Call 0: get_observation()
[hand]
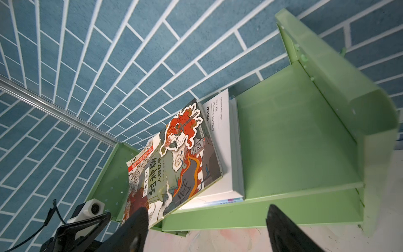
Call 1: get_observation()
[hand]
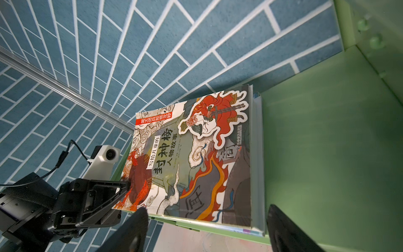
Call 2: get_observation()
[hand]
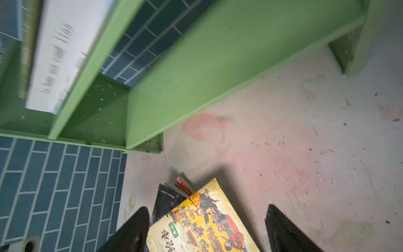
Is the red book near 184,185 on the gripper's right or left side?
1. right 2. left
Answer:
2.
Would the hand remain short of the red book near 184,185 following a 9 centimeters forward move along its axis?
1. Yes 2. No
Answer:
1.
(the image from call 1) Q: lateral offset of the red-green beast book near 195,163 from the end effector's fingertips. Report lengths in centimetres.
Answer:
1.1 centimeters to the left
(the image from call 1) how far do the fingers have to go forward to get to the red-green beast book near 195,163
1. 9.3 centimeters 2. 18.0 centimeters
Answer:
1.
